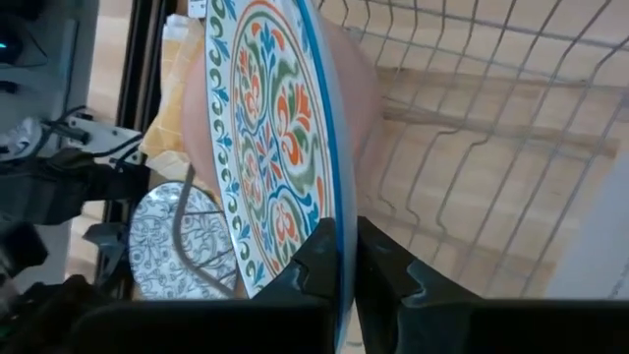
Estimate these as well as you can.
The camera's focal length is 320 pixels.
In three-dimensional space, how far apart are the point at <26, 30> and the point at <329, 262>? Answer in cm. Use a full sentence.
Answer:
The vector from the point at <26, 30> to the point at <329, 262> has a length of 270.2 centimeters.
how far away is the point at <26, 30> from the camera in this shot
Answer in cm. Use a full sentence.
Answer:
The camera is separated from the point at <26, 30> by 192.2 centimeters.
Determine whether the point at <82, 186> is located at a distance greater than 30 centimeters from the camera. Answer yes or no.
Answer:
yes
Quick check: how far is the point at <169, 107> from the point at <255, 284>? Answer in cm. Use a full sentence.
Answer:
The direct distance between the point at <169, 107> and the point at <255, 284> works out to 30.0 centimeters.
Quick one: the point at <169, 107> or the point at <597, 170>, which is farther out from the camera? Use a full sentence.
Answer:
Of the point at <597, 170> and the point at <169, 107>, the one with the larger depth is the point at <169, 107>.
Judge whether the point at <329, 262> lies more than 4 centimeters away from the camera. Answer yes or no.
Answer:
yes
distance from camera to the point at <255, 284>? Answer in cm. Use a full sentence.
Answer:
The depth of the point at <255, 284> is 19.0 centimeters.
